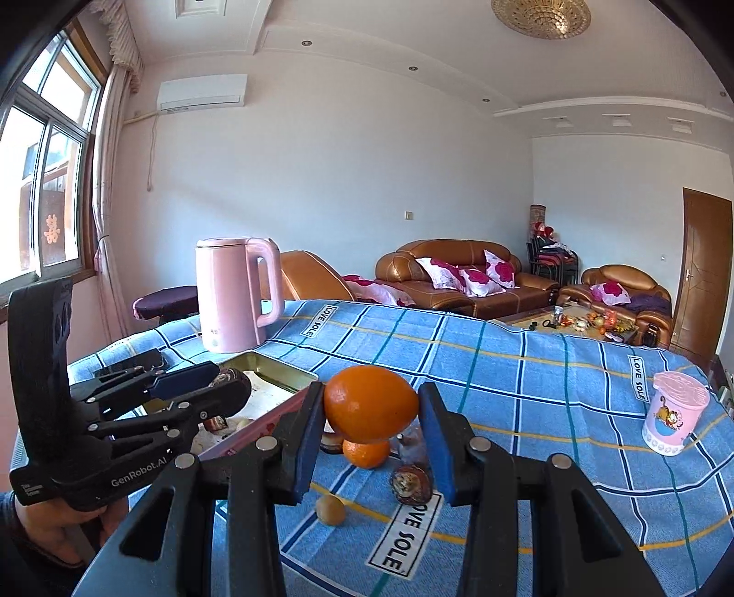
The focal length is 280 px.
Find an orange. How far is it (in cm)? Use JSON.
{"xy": [370, 402], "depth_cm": 10.4}
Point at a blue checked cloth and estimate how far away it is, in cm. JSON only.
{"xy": [541, 394], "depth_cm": 34.0}
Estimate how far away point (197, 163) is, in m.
1.758
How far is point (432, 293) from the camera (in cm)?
213.6
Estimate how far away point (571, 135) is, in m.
2.791
